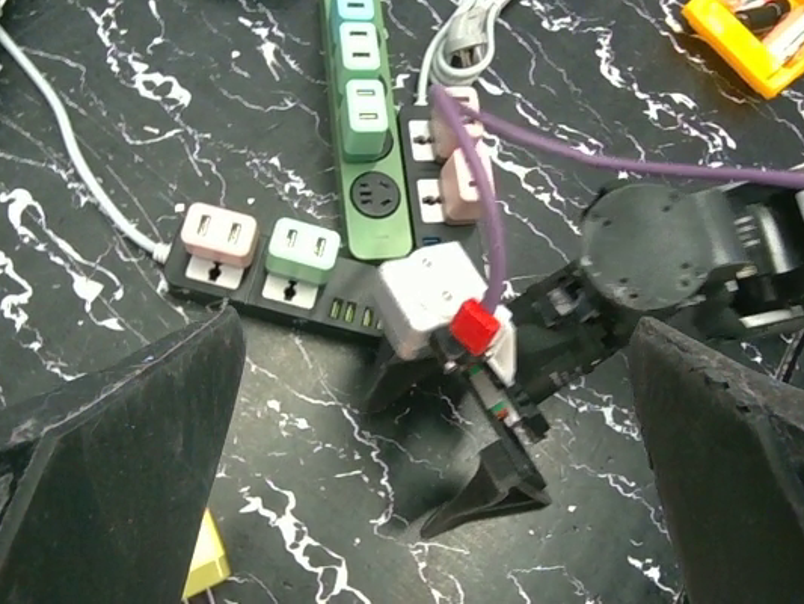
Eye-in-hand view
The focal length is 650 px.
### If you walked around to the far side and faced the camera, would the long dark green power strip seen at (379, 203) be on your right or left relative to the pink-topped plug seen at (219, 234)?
left

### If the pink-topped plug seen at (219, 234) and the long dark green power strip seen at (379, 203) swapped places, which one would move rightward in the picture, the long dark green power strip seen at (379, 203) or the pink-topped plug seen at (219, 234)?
the pink-topped plug

